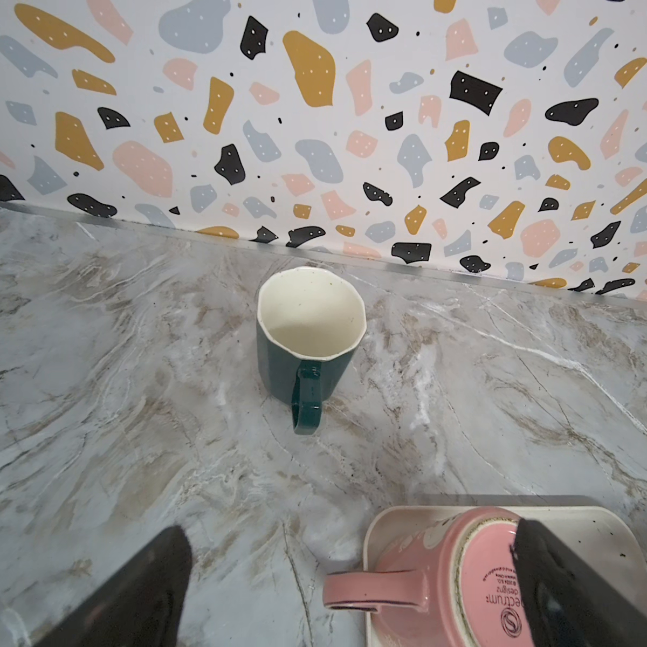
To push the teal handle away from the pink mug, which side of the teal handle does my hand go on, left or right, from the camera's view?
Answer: right
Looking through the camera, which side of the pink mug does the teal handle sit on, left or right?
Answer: left
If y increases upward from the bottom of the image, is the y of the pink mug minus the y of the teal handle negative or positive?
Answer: negative
